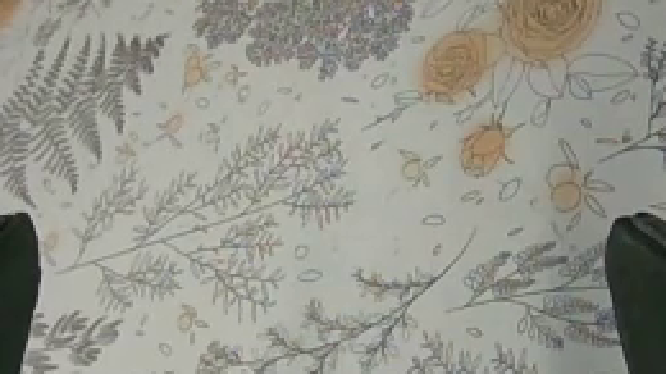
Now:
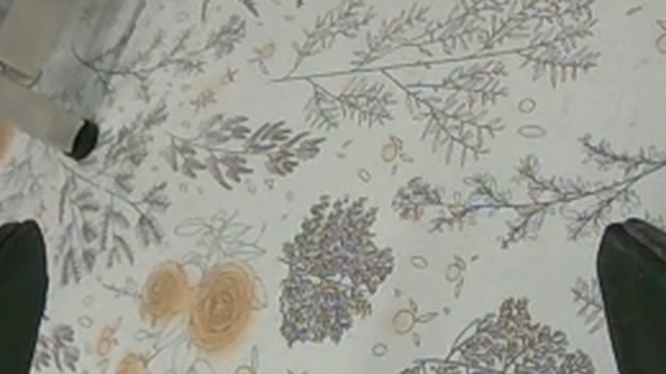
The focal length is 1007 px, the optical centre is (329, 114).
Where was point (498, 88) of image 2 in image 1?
[272, 240]
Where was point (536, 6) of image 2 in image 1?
[292, 155]
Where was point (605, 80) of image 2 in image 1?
[365, 215]
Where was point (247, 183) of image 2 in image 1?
out of view
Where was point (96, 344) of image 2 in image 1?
out of view
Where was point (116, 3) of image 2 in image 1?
out of view
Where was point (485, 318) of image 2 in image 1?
out of view
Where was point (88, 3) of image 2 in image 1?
out of view
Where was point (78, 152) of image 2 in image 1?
out of view
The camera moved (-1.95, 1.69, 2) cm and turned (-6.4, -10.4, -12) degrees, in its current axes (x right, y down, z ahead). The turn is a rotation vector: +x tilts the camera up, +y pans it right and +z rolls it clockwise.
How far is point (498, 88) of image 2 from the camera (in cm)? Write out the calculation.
Match in image 1: (272, 240)
Lens distortion: small
Without the rotation = (272, 240) rotated by (6.4, 10.4, 12) degrees = (441, 132)
Disparity in x = 441 - 498 = -57 px
Pixels from centre = 441 - 329 = 112 px
Depth = (focal length × move right - pixels from centre × move ahead) / disparity = (1007 × (-1.95) - 112 × 2) / (-57) = (-1963.65 - 224) / (-57) = -2187.65 / (-57) = 38.4 cm
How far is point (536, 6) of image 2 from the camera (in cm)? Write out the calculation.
Match in image 1: (292, 155)
Lens distortion: small
Without the rotation = (292, 155) rotated by (6.4, 10.4, 12) degrees = (479, 53)
Disparity in x = 479 - 536 = -57 px
Pixels from centre = 479 - 329 = 150 px
Depth = (focal length × move right - pixels from centre × move ahead) / disparity = (1007 × (-1.95) - 150 × 2) / (-57) = (-1963.65 - 300) / (-57) = -2263.65 / (-57) = 39.7 cm
